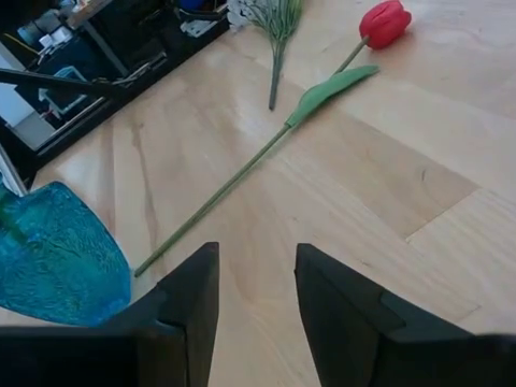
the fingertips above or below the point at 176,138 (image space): below
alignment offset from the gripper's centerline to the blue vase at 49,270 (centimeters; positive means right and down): (-12.0, 6.3)
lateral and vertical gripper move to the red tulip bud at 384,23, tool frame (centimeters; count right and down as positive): (12.5, -9.1)
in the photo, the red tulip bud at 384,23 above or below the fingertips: above
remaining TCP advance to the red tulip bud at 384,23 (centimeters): 23.5
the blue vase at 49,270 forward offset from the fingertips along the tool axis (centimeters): 8.9
